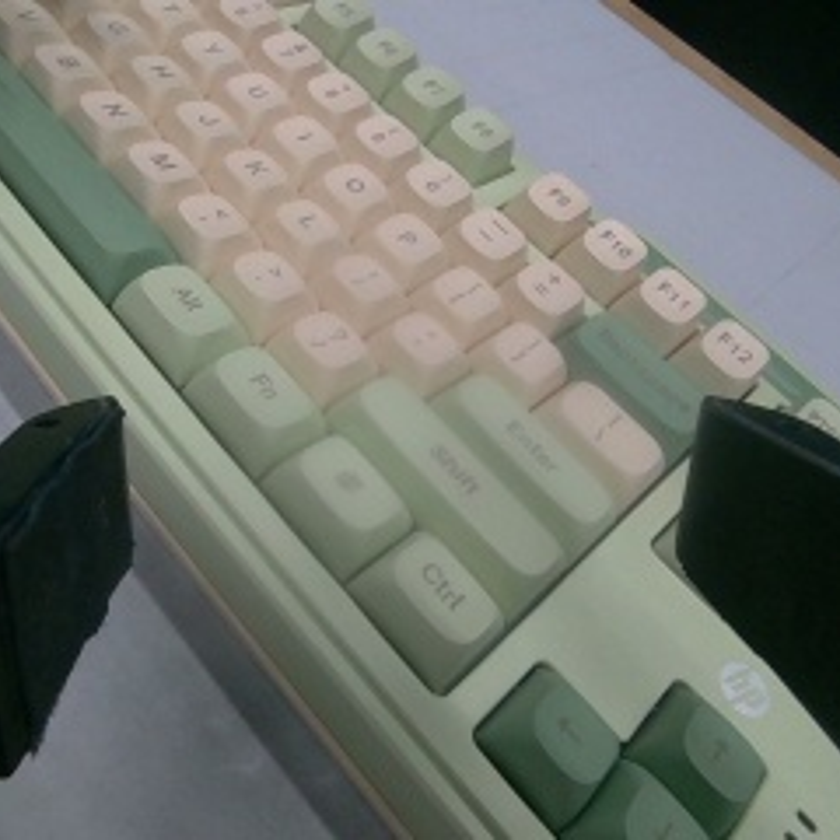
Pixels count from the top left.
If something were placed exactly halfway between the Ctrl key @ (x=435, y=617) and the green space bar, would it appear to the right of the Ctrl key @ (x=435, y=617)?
No
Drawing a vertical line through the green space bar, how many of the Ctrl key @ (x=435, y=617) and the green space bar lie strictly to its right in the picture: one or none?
One
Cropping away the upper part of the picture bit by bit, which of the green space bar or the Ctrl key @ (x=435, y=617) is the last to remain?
The Ctrl key
